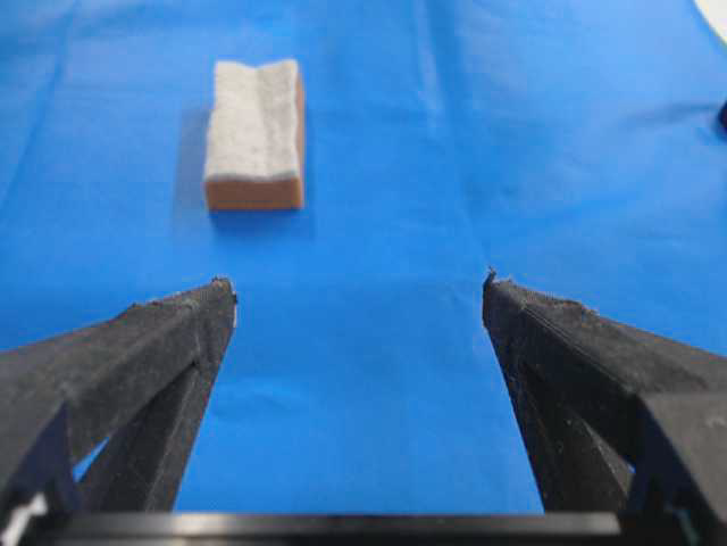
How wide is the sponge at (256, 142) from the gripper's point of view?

~5.8 centimeters

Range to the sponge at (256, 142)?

~42.4 centimeters

